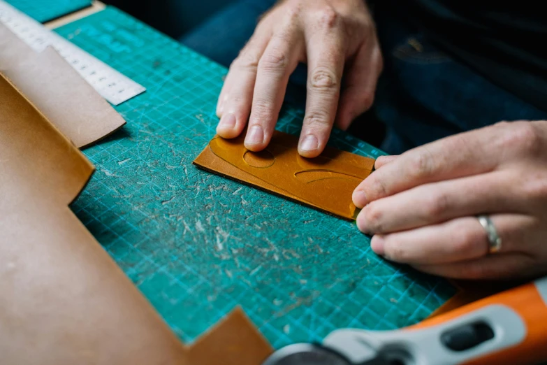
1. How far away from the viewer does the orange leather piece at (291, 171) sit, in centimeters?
36.0
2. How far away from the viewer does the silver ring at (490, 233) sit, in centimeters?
29.4
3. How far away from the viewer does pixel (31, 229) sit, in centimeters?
30.7
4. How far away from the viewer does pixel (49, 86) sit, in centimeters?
40.5
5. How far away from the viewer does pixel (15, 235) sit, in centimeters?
30.5
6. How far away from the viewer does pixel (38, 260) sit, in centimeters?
29.6
